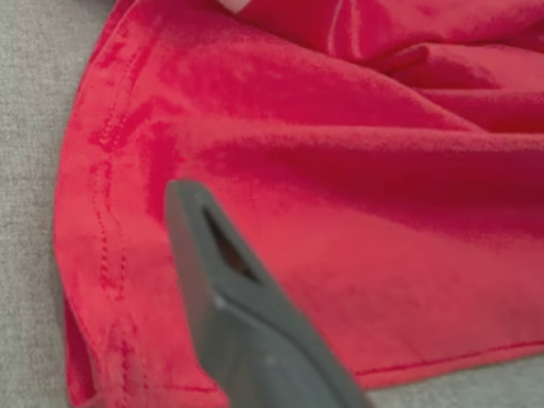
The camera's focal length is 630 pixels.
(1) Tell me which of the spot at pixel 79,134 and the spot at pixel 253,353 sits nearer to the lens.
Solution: spot at pixel 253,353
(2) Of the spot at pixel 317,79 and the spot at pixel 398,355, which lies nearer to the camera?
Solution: spot at pixel 398,355
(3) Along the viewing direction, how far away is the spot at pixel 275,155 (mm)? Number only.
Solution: 193
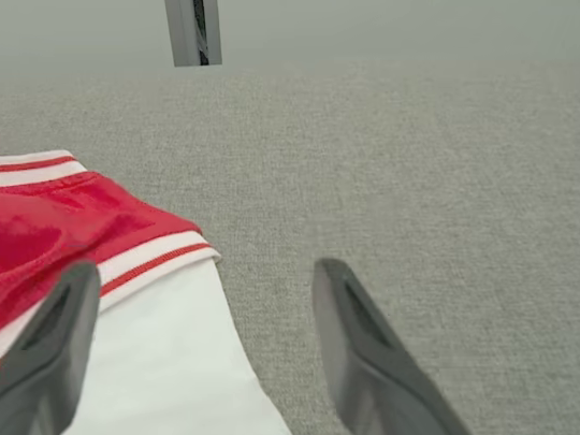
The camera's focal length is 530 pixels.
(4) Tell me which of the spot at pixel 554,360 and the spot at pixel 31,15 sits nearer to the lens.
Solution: spot at pixel 554,360
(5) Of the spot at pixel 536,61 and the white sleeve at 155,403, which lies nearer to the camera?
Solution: white sleeve at 155,403
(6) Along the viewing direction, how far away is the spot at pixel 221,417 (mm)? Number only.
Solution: 160
